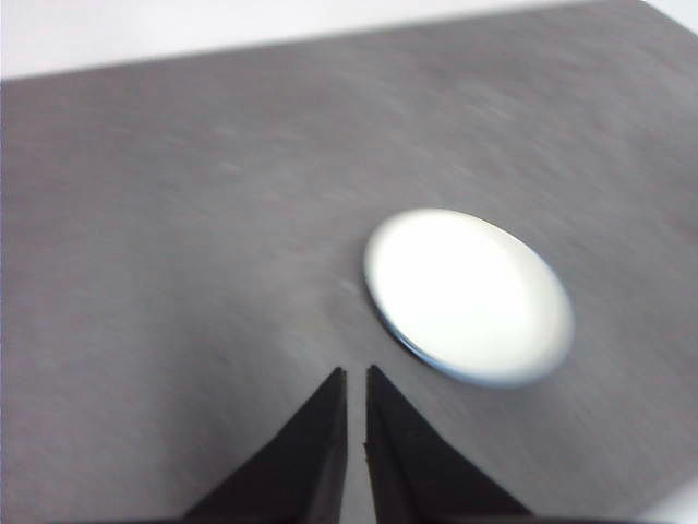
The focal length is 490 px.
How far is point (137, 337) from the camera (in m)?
0.48
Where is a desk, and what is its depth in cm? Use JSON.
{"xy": [165, 240], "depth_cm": 55.5}
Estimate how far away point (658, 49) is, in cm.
94.2
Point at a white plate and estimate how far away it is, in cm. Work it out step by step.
Position in the image: (467, 292)
Edges: (368, 243), (566, 353)
Size in pixels = √((566 - 368)² + (353 - 243)²) = 227 px
True size ≈ 24.2 cm
Depth = focal length · true size / size in pixels = 490 · 24.2 / 227 = 52.2 cm
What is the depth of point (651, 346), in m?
0.52
